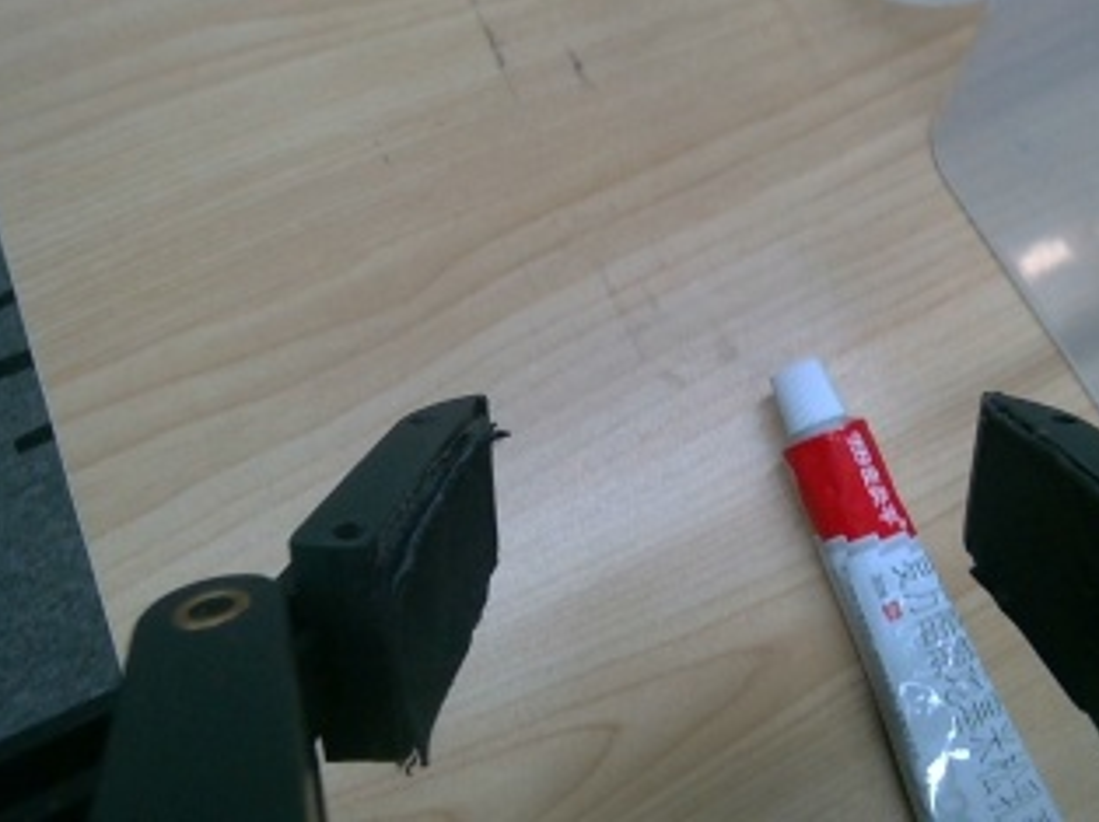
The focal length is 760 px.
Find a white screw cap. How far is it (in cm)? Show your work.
Location: (810, 407)
Edge pixels: (793, 366), (817, 425)
Size in the image = √((817 - 793)² + (425 - 366)²) = 64 px
True size ≈ 1.6 cm
Distance from the camera = focal length × true size / size in the image = 760 × 1.6 / 64 = 19.0 cm
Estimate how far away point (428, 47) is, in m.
0.231
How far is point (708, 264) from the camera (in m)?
0.210
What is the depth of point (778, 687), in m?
0.177
